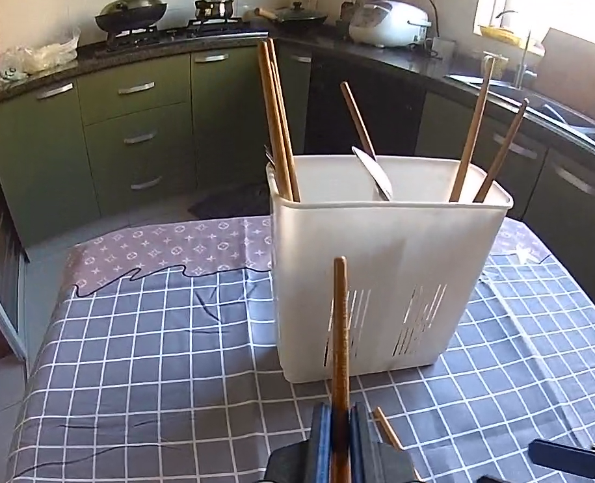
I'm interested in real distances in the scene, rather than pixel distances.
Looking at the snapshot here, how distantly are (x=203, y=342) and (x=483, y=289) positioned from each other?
0.289 meters

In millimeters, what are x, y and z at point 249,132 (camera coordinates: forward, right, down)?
(1869, -234, -528)

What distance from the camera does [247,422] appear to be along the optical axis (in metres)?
0.264

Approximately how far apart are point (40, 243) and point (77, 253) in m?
1.432

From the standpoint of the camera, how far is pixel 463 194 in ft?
0.878

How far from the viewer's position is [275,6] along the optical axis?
6.621 feet

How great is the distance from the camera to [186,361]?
309 mm

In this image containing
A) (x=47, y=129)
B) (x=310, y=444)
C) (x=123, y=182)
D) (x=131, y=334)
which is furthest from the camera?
(x=123, y=182)

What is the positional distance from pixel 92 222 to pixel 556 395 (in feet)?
6.019

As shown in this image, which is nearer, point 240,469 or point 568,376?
point 240,469

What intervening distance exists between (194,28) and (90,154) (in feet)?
2.533

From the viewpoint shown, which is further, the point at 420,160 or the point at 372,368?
the point at 372,368

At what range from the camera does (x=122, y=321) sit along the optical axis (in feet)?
1.129

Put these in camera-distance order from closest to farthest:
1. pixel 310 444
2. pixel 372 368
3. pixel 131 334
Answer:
pixel 310 444 → pixel 372 368 → pixel 131 334

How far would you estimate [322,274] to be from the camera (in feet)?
0.746

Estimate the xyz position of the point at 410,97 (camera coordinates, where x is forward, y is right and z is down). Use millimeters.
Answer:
(1107, 320, -438)

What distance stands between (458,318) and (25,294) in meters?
1.699

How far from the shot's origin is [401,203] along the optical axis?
205mm

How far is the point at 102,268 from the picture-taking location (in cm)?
40.7

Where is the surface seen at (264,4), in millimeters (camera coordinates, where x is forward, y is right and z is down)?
(1989, -213, -1359)

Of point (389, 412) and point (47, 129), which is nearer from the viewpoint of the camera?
point (389, 412)

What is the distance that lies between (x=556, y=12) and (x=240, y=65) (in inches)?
51.68

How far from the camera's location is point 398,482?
7.5 centimetres
